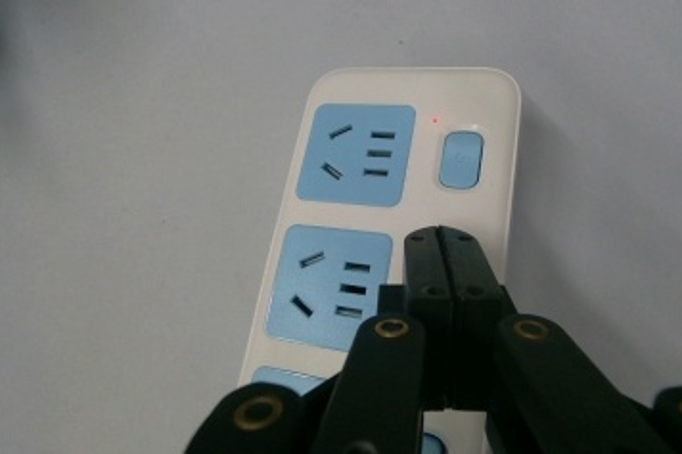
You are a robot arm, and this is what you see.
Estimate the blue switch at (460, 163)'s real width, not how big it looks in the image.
0.011 m
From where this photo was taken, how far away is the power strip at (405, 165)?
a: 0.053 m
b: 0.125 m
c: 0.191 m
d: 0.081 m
b
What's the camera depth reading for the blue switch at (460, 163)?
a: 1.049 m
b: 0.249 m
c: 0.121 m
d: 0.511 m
c
